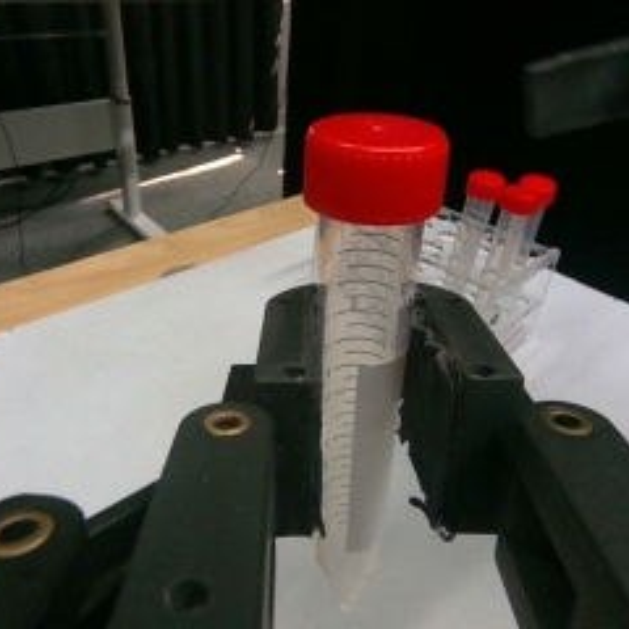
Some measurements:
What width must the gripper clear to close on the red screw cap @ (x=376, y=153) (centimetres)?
I'd say 1.9 cm.
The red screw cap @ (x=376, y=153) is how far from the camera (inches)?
About 2.8 in.
